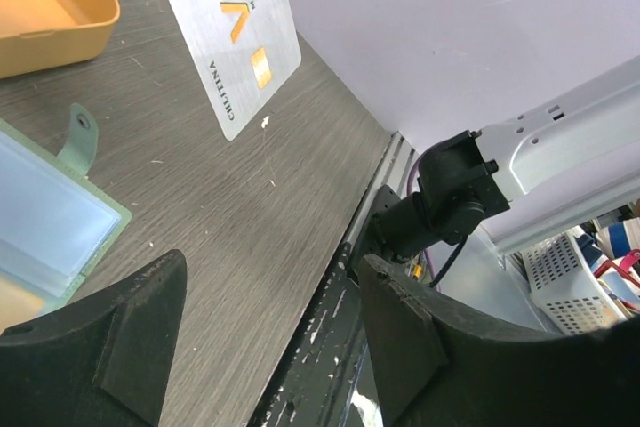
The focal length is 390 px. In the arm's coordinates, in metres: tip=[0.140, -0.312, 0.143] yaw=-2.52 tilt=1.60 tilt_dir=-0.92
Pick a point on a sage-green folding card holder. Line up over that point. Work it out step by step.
Sage-green folding card holder: at (2, 197)
Spot straight below the gripper: (143, 363)
Error right in the image: about -0.105 m
Error up in the image: about 0.066 m
Image right, in the arm's axes = (cos(yaw), sin(yaw)) = (cos(-2.52), sin(-2.52)) = (-0.813, -0.582)
Image up, in the arm's axes = (-sin(yaw), cos(yaw)) = (0.582, -0.813)
Move = error right * image right + error up * image up = -0.105 * (-0.813, -0.582) + 0.066 * (0.582, -0.813) = (0.124, 0.007) m
Target = tip + move = (0.140, -0.312) + (0.124, 0.007) = (0.264, -0.305) m
Length of the move = sqrt(0.124^2 + 0.007^2) = 0.124 m
Lined up already (within 0.02 m)? 0.124 >= 0.02, so no
